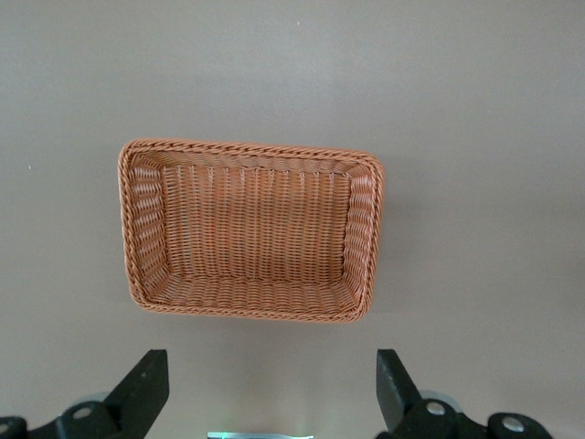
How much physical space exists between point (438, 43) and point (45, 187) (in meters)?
0.591

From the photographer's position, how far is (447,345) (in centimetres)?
58.4

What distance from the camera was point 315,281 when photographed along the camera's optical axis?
0.550 m

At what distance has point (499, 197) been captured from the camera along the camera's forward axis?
0.521m

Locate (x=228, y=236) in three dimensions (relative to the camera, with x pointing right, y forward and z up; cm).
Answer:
(-10.0, 53.2, -1.9)

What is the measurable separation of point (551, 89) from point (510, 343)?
0.397m

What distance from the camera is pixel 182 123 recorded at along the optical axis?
1.626 feet

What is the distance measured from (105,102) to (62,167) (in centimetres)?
11.7

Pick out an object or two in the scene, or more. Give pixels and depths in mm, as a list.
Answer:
- brown basket (251, 229): 529 mm

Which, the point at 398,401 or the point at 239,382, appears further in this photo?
the point at 239,382

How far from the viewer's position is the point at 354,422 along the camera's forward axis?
623mm

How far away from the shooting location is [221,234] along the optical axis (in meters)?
0.532

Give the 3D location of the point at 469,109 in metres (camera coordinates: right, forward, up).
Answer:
(0.242, 0.489, 0.159)

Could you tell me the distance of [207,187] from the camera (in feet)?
1.678

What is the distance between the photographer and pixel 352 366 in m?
0.594

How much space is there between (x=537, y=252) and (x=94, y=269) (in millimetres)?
688

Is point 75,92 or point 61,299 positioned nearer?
point 75,92

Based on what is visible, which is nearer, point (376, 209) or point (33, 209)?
point (376, 209)
